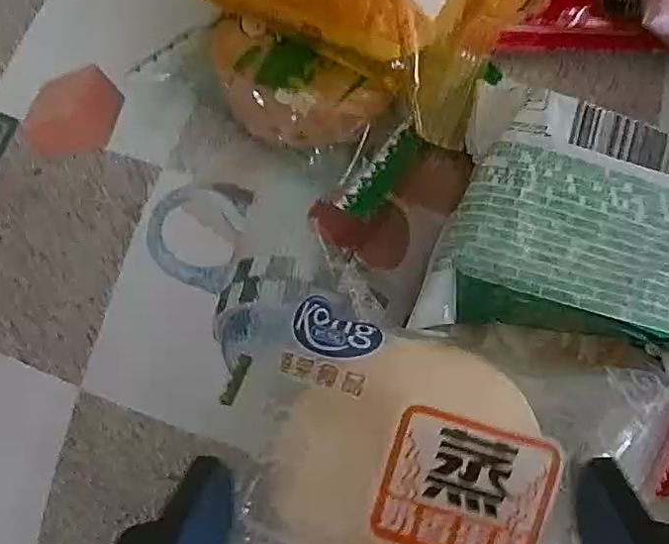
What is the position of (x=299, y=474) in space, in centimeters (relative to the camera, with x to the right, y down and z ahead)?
(-0.7, 3.8, 10.9)

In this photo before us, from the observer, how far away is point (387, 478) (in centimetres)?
10.4

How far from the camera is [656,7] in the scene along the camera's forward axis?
13.3 cm

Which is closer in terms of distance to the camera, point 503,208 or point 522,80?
point 503,208

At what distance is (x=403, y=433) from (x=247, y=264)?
6.4 cm

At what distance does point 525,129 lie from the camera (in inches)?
5.18

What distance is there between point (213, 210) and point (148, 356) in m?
0.04

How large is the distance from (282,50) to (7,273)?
0.302 feet

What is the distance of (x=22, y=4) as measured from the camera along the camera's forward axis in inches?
6.51

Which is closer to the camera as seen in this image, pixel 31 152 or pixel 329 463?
pixel 329 463

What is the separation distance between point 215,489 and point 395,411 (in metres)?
0.04

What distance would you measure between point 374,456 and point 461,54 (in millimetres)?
86

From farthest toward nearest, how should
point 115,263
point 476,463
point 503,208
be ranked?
1. point 115,263
2. point 503,208
3. point 476,463

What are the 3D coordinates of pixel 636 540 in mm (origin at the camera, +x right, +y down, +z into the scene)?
(47, 42, 80)

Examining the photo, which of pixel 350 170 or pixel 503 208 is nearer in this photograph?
pixel 503 208

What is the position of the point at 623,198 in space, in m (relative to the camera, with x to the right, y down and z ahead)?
(0.064, -0.017, 0.123)

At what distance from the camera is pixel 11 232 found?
14.9 centimetres

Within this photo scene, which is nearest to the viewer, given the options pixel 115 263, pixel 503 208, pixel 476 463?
pixel 476 463

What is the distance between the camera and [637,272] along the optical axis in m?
0.12

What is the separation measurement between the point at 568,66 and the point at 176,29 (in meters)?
0.12

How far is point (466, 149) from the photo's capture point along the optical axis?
0.509 ft

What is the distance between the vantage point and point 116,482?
13.7 cm

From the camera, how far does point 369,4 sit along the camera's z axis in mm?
114
